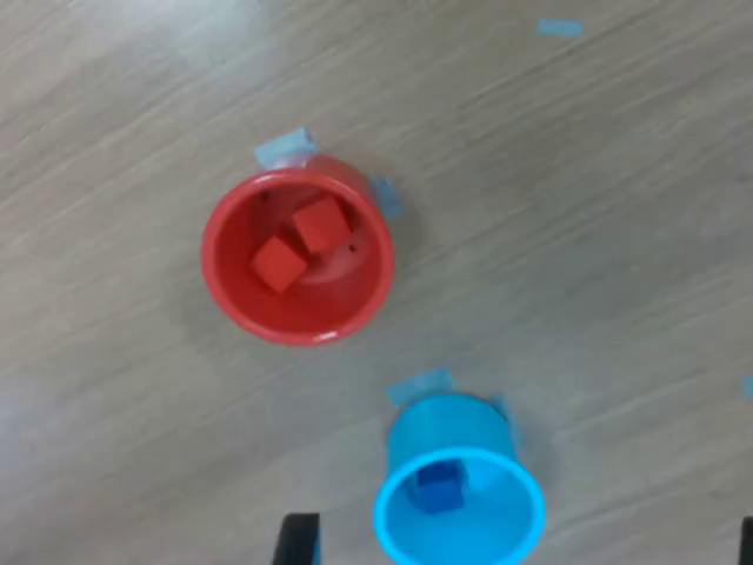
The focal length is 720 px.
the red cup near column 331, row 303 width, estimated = 0.09m.
